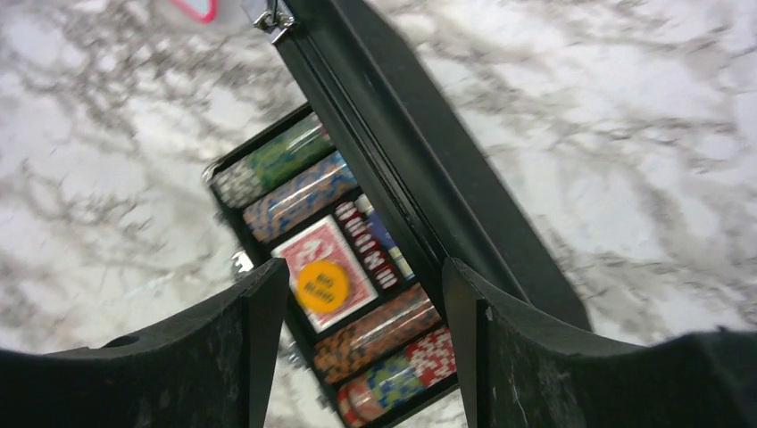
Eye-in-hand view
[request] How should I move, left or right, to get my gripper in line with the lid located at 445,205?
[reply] Right
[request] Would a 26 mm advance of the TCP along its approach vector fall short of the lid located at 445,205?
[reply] Yep
